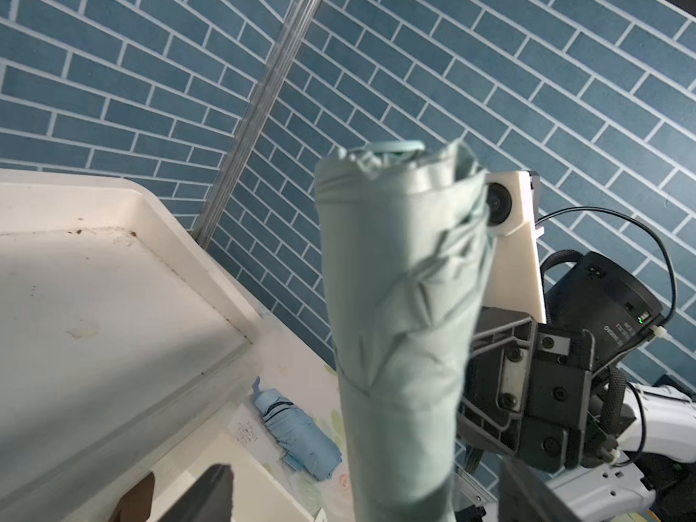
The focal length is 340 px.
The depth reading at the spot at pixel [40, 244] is 25 centimeters.
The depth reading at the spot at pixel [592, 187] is 59 centimeters.
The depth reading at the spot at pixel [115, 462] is 17 centimeters.
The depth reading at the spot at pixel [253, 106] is 77 centimeters.
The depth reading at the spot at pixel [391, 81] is 69 centimeters.
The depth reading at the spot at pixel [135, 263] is 29 centimeters.
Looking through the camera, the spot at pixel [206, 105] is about 68 centimeters away.
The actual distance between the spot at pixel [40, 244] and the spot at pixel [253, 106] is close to 60 centimeters.
